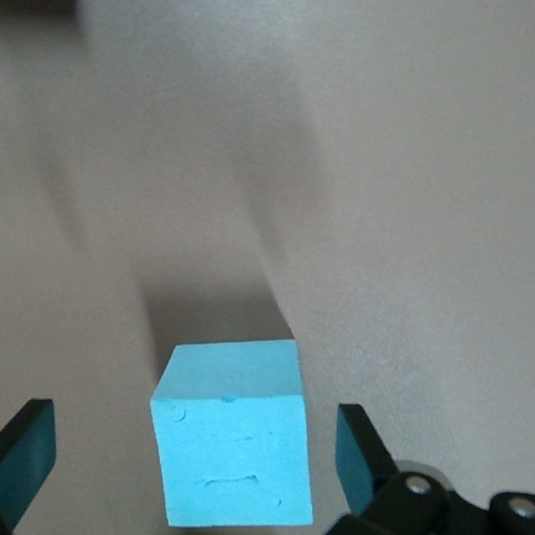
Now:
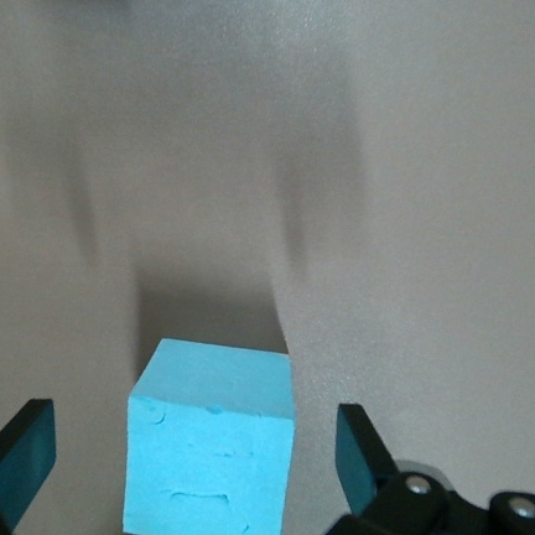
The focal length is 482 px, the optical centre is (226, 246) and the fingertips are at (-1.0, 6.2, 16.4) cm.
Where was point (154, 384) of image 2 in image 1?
[172, 386]
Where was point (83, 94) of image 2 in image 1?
[63, 137]
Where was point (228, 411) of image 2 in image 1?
[242, 398]
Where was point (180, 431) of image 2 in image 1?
[202, 424]
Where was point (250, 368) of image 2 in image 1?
[259, 357]
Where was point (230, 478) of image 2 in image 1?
[256, 459]
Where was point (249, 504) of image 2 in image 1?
[278, 480]
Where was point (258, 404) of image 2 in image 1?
[269, 387]
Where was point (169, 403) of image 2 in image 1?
[186, 400]
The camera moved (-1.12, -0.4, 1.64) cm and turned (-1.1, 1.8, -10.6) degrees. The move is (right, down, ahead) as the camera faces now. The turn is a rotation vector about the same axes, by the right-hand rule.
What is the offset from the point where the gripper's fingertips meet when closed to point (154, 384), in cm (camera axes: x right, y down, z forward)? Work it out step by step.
In image 1: (172, 386)
Lens distortion: small
Without the rotation = (172, 386) rotated by (1.1, -1.8, 10.6) degrees = (133, 363)
Shift in x = 133 - 154 = -21 px
Pixels from centre = 133 - 226 = -93 px
Depth = (focal length * move right - pixels from centre * move ahead) / shift = (482 * (-1.12) - (-93) * 1.64) / (-21) = (-539.84 - (-152.52)) / (-21) = -387.32 / (-21) = 18.4 cm
Right of the camera = (x - centre x) * depth / focal length = (154 - 226) * 18.4 / 482 = -2.7 cm
Down from the camera = (y - centre y) * depth / focal length = (384 - 246) * 18.4 / 482 = 5.3 cm
From the fingertips = (right, down, depth) - fingertips = (-2.7, 5.3, 18.4) - (-1.0, 6.2, 16.4) = (-1.7, -0.9, 2.0) cm
Between the fingers? no
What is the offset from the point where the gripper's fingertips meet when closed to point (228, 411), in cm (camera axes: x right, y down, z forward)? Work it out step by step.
In image 1: (242, 398)
Lens distortion: small
Without the rotation = (242, 398) rotated by (1.1, -1.8, 10.6) degrees = (200, 387)
Shift in x = 200 - 228 = -28 px
Pixels from centre = 200 - 226 = -26 px
Depth = (focal length * move right - pixels from centre * move ahead) / shift = (482 * (-1.12) - (-26) * 1.64) / (-28) = (-539.84 - (-42.64)) / (-28) = -497.2 / (-28) = 17.8 cm
Right of the camera = (x - centre x) * depth / focal length = (228 - 226) * 17.8 / 482 = 0.1 cm
Down from the camera = (y - centre y) * depth / focal length = (411 - 246) * 17.8 / 482 = 6.1 cm
From the fingertips = (right, down, depth) - fingertips = (0.1, 6.1, 17.8) - (-1.0, 6.2, 16.4) = (1.1, -0.1, 1.4) cm
Between the fingers? maybe
